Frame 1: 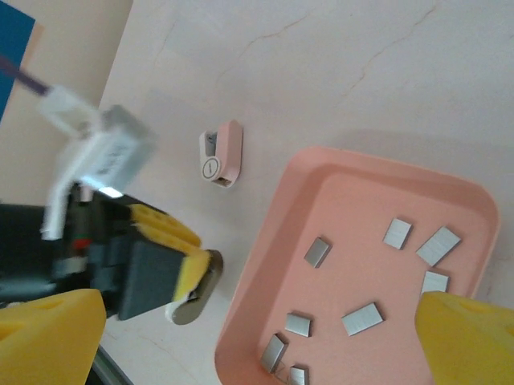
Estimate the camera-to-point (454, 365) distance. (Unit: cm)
7.7 centimeters
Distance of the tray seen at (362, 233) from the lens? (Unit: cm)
22.3 centimeters
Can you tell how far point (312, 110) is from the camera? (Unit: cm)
28.1 centimeters
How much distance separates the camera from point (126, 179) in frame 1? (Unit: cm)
17.3 centimeters
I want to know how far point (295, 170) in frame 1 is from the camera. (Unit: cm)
23.1 centimeters
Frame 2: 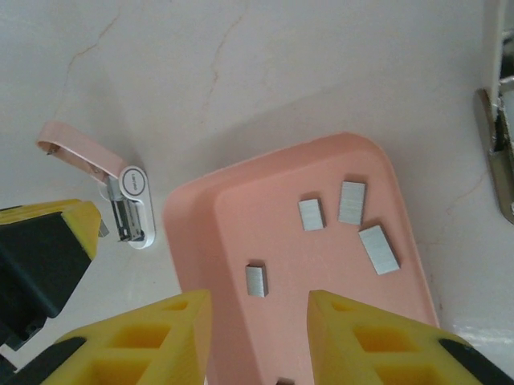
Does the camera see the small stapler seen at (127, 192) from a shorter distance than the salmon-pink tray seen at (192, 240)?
nope
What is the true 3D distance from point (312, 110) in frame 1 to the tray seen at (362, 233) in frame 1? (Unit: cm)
12.0 centimeters
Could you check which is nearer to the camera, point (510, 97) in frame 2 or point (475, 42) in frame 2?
point (510, 97) in frame 2
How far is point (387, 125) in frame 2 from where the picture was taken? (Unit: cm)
16.5 centimeters
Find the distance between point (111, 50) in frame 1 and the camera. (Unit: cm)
72.2 centimeters
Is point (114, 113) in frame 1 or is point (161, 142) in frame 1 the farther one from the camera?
point (161, 142) in frame 1
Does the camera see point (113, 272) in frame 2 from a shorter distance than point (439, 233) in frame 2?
nope
